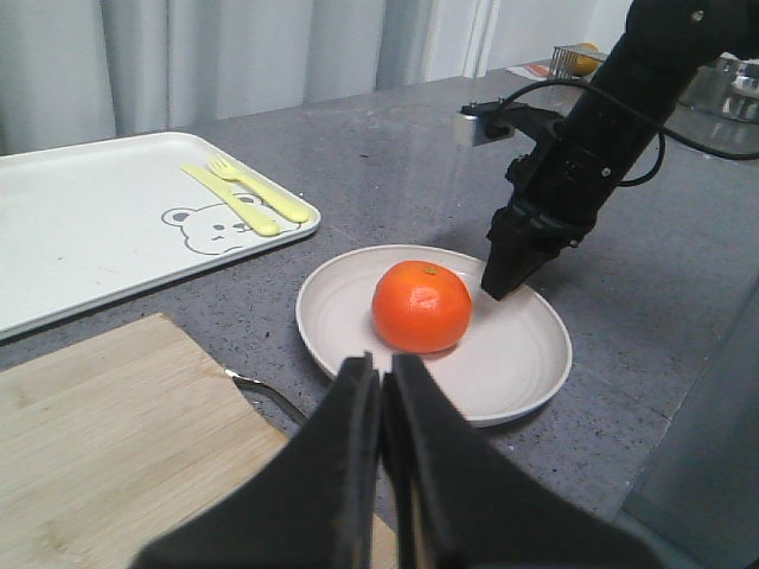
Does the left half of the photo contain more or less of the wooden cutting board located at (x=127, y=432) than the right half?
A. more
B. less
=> A. more
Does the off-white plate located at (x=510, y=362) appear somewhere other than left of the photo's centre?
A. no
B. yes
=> B. yes
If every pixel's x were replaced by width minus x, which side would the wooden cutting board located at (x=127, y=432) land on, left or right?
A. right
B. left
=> A. right
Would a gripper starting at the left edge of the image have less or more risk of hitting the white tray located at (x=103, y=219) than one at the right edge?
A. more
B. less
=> A. more
